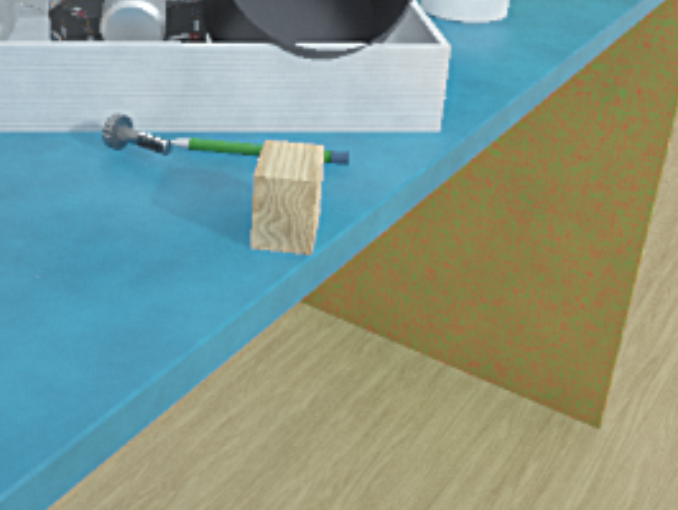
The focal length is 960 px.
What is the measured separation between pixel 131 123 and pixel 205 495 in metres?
1.092

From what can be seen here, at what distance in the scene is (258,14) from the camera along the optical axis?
844 mm

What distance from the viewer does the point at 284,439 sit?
183.5cm

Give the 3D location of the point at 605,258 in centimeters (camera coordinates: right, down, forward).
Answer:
(47.2, 0.2, 177.6)

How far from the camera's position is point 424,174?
2.471 feet

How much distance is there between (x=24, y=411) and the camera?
481mm

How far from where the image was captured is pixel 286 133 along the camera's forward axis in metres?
0.788

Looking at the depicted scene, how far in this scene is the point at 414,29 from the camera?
86.6 centimetres

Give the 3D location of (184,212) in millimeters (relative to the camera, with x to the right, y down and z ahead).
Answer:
(-108, -30, 664)

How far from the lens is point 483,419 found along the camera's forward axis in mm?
1936

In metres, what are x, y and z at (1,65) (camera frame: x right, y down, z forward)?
(-0.267, -0.149, 0.725)

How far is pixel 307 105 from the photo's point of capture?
78.4 cm

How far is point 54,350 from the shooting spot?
52.4 centimetres
